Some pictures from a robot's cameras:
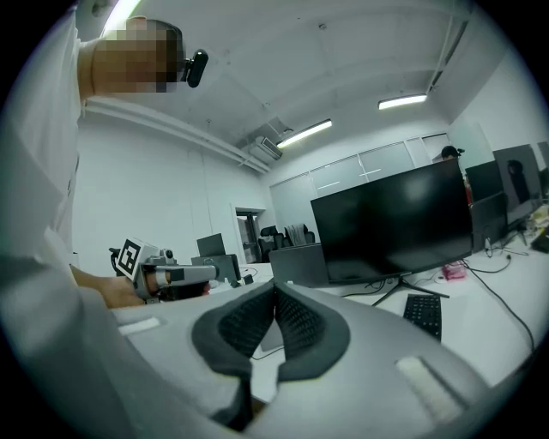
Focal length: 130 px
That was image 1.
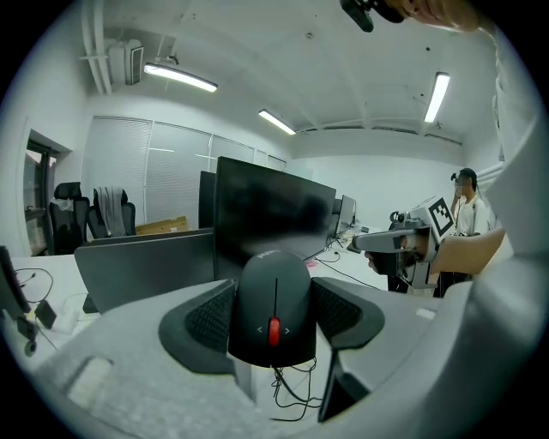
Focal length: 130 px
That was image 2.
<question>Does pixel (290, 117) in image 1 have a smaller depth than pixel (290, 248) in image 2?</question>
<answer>No</answer>
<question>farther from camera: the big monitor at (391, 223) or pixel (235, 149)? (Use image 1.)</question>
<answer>Pixel (235, 149)</answer>
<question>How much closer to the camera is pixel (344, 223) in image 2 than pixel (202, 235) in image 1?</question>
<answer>69cm</answer>
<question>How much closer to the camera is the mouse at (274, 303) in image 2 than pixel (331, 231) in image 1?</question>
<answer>41cm</answer>
